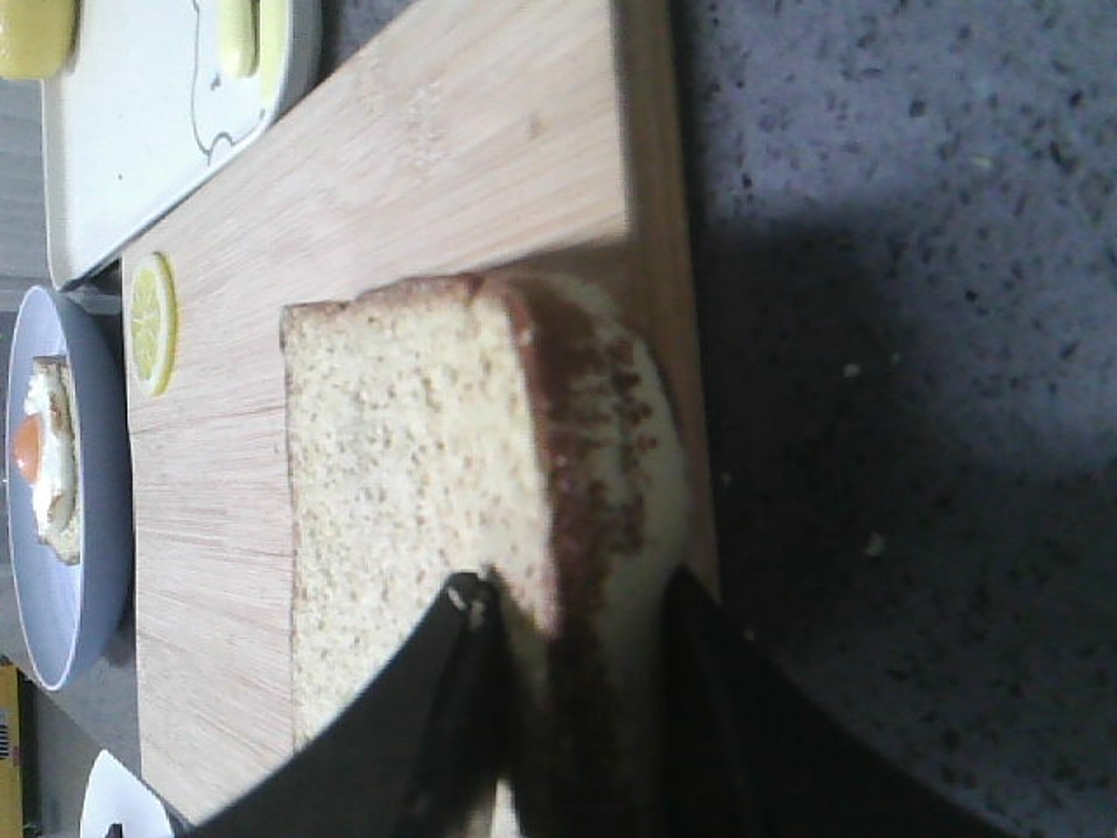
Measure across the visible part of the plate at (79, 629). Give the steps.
Real size ~ 19.4 cm
Edges: (60, 296), (76, 673)
Size in the image = sqrt((76 - 60)**2 + (673 - 296)**2) = 377 px
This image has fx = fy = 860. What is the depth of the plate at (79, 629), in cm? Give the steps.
Depth = focal length * real size / size in the image = 860 * 19.4 / 377 = 44.3 cm
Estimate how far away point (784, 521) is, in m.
0.14
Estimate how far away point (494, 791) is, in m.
0.10
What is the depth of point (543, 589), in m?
0.10
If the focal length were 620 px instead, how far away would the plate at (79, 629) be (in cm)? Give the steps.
Depth = focal length * real size / size in the image = 620 * 19.4 / 377 = 31.9 cm
